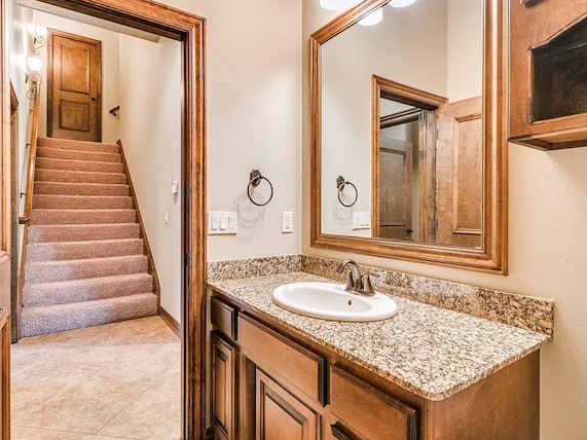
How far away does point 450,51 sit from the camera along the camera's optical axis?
1335mm

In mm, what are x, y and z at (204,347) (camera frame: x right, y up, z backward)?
(-450, -645, -1817)

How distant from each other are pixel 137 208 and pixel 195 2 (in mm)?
3539

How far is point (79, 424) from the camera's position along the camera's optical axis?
2029 millimetres

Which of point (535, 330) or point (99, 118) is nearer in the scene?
point (535, 330)

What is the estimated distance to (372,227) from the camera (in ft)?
5.64

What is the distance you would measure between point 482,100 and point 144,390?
8.36 ft

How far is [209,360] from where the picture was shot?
71.6 inches

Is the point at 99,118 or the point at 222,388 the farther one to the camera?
the point at 99,118

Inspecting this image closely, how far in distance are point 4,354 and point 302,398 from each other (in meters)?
0.93

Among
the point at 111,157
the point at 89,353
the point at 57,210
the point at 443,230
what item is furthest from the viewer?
the point at 111,157

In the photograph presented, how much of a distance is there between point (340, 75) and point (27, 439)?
8.27ft

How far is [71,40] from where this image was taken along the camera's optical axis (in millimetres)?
6030

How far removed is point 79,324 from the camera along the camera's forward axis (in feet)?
11.5

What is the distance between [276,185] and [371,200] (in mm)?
569

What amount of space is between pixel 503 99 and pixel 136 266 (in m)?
4.02

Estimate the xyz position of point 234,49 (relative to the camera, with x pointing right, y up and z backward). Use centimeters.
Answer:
(-31, 91, -187)

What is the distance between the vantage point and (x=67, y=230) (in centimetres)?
418

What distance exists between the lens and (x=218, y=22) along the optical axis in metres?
1.82

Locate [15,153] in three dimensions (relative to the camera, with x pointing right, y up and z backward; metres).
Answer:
(-2.46, 0.59, -3.20)

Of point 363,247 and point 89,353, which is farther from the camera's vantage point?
point 89,353

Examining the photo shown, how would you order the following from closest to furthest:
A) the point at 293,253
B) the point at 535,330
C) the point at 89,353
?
1. the point at 535,330
2. the point at 293,253
3. the point at 89,353

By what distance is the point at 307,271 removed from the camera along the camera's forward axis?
2.07 m
